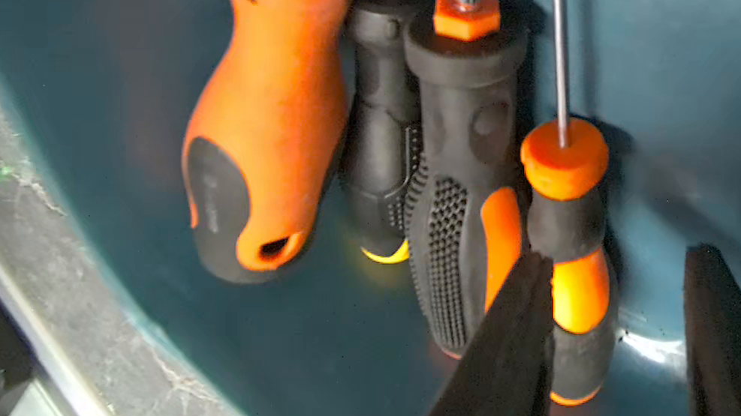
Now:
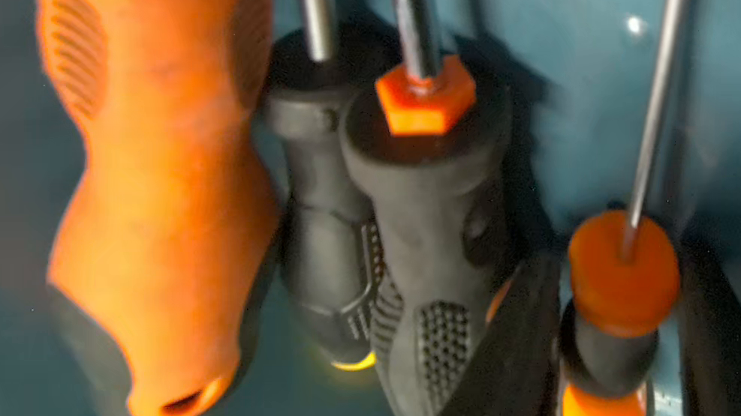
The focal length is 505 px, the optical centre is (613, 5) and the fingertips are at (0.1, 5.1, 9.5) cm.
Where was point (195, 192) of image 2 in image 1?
[307, 68]
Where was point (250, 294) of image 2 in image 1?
[329, 163]
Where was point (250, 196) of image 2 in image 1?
[336, 83]
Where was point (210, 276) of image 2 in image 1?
[308, 138]
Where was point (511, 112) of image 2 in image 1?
[526, 42]
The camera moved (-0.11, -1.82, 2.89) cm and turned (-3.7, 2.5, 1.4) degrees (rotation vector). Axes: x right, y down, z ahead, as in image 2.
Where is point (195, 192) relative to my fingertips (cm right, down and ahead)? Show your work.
Match in image 1: (307, 68)
Lens distortion: small
Corrected for the turn = (307, 68) rotated by (3.7, -2.5, -1.4) degrees = (279, 44)
Parallax in y = 44 - 192 = -148 px
Pixels from centre = 44 - 5 = 39 px
Depth = (focal length × move down - pixels from centre × move ahead) / parallax = (505 × (-1.82) - 39 × 2.89) / (-148) = (-919.1 - 112.71) / (-148) = -1031.81 / (-148) = 7.0 cm
Right of the camera ≈ -5.8 cm
Down from the camera ≈ 2.4 cm
From the fingertips = (right, down, depth) - fingertips = (-5.8, 2.4, 7.0) - (0.1, 5.1, 9.5) = (-5.9, -2.7, -2.5) cm
Would the fingertips close on that exact spot? no
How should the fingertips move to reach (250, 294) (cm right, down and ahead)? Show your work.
Match in image 1: (329, 163)
Lens distortion: small
Corrected for the turn = (329, 163) rotated by (3.7, -2.5, -1.4) degrees = (309, 139)
Parallax in y = 139 - 294 = -155 px
Pixels from centre = 139 - 5 = 134 px
Depth = (focal length × move down - pixels from centre × move ahead) / parallax = (505 × (-1.82) - 134 × 2.89) / (-155) = (-919.1 - 387.26) / (-155) = -1306.36 / (-155) = 8.4 cm
Right of the camera ≈ -6.1 cm
Down from the camera ≈ 4.5 cm
From the fingertips = (right, down, depth) - fingertips = (-6.1, 4.5, 8.4) - (0.1, 5.1, 9.5) = (-6.2, -0.6, -1.1) cm
Would the fingertips close on that exact spot? no
